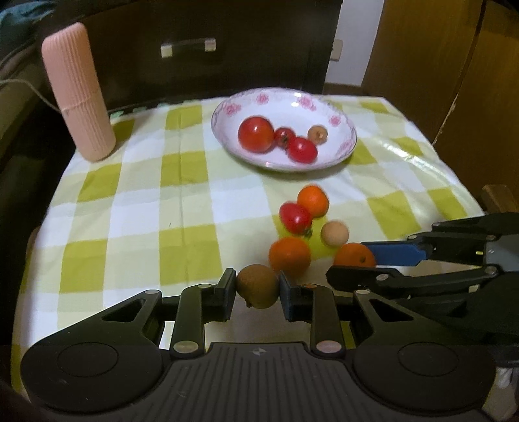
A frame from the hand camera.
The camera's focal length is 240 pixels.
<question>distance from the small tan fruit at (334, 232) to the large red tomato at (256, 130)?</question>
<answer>They're about 14.0 centimeters apart.</answer>
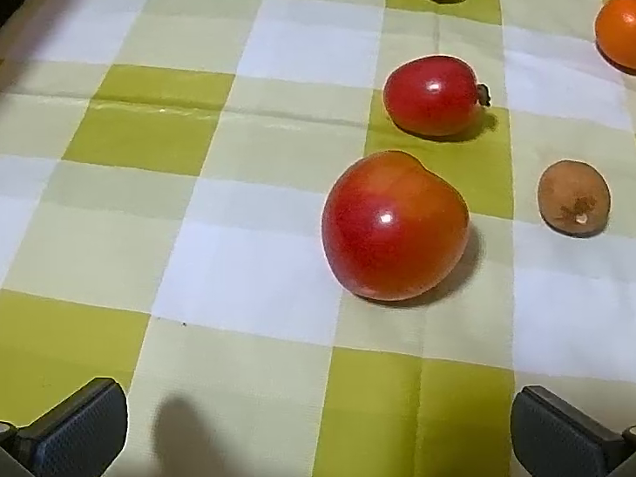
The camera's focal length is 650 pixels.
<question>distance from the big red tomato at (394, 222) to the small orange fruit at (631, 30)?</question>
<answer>They're about 16.6 centimeters apart.</answer>
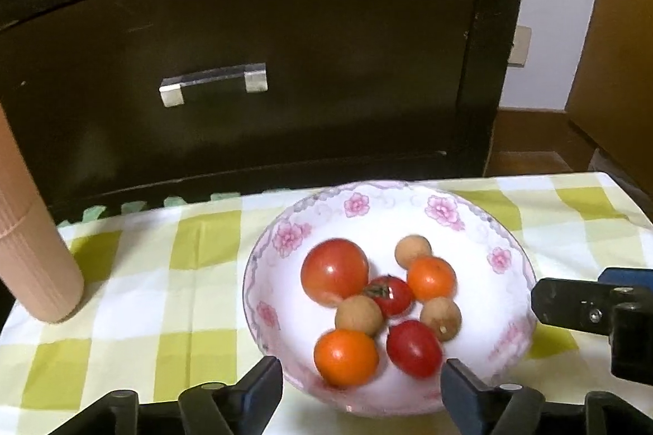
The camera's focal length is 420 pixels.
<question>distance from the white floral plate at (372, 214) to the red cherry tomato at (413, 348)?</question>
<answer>They're about 12.5 centimeters apart.</answer>
